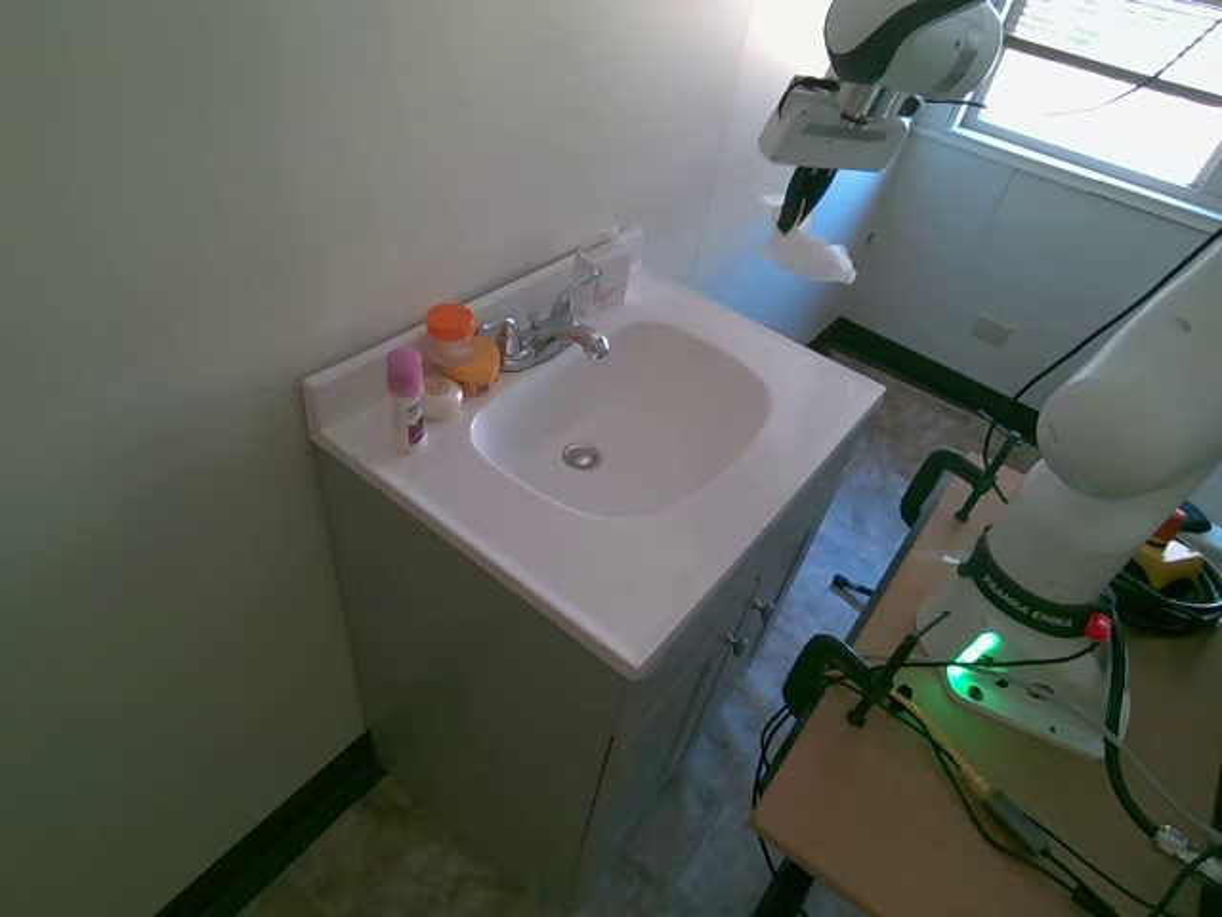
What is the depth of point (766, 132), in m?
0.89
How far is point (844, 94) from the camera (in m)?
0.86
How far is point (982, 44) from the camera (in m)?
0.74
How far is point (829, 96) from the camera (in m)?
0.88
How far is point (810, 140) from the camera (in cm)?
89.8
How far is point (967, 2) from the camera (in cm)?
64.3
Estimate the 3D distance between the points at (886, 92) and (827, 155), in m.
0.10
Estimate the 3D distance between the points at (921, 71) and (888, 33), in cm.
7.1
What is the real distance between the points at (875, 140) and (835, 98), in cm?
10.2
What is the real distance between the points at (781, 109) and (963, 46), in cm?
19.7
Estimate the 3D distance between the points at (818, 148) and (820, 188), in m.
0.07
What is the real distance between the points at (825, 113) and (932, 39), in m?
0.17
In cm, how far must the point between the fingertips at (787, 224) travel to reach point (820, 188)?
6.4
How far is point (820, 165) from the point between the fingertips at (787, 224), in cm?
9.3
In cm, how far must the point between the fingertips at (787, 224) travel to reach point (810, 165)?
9.5
